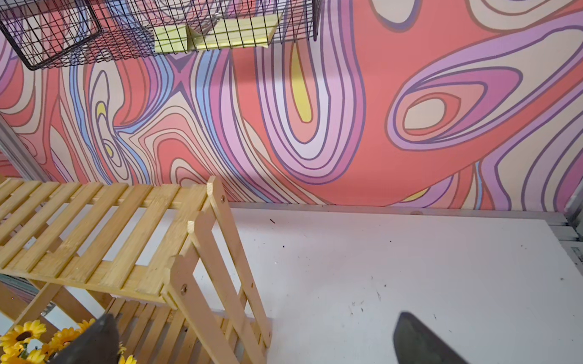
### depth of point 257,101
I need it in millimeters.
526 millimeters, roughly.

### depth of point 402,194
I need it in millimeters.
608 millimeters, roughly.

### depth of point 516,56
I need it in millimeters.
436 millimeters, roughly.

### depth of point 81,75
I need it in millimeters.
528 millimeters, roughly.

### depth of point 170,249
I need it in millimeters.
209 millimeters, roughly.

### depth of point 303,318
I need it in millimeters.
456 millimeters, roughly.

